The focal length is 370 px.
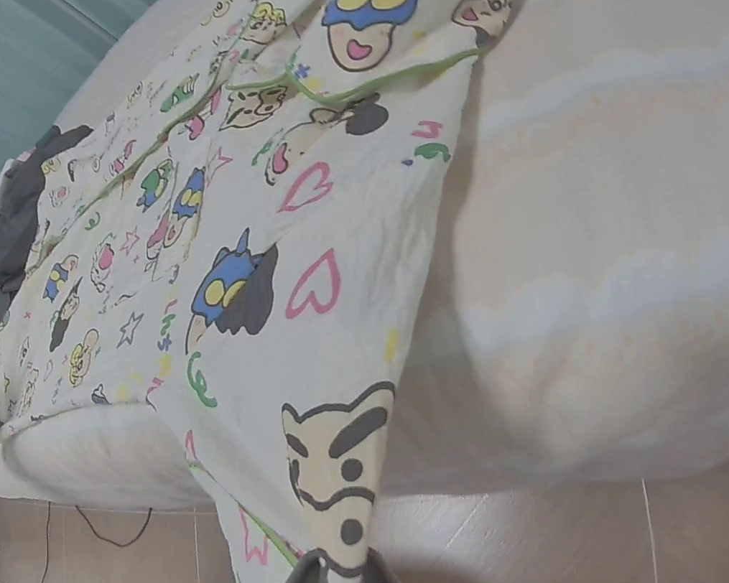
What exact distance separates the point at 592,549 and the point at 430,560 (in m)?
0.225

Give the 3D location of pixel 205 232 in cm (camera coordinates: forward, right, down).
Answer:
(15.9, -7.1, -2.8)

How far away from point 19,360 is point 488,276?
493 mm

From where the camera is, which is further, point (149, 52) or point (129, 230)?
point (149, 52)

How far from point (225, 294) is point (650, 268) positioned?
14.1 centimetres

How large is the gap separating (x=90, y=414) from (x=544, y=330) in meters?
0.276

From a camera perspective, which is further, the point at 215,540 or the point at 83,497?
the point at 215,540

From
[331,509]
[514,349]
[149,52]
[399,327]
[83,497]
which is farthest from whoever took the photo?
[149,52]

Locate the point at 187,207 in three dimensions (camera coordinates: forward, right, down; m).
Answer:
(0.185, -0.093, -0.047)

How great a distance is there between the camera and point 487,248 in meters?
0.119

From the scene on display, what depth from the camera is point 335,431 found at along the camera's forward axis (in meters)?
0.076

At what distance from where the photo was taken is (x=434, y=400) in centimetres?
12.3

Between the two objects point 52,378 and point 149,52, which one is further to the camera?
point 149,52

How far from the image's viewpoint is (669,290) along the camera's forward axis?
94 mm

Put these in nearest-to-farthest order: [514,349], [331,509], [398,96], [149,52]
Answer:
[331,509]
[514,349]
[398,96]
[149,52]

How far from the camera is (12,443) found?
0.289 m

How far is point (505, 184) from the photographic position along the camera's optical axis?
12.3 centimetres

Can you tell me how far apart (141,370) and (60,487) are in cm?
32.1

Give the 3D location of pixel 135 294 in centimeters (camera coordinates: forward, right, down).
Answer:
(19.0, -13.0, -0.2)

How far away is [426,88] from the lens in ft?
0.439

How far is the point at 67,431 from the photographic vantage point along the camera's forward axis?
0.224 meters

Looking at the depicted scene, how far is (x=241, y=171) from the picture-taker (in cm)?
16.1
